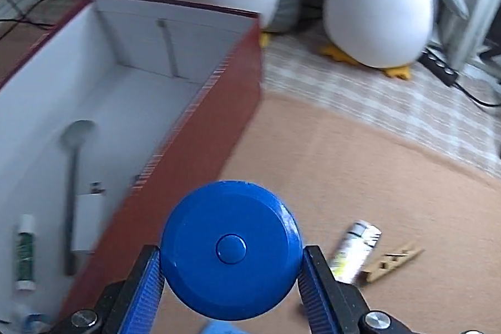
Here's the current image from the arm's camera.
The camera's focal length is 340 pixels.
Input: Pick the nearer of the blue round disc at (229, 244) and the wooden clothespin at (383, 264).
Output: the blue round disc
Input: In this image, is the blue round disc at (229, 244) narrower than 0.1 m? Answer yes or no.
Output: yes
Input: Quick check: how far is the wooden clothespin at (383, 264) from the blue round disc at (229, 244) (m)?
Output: 0.175 m
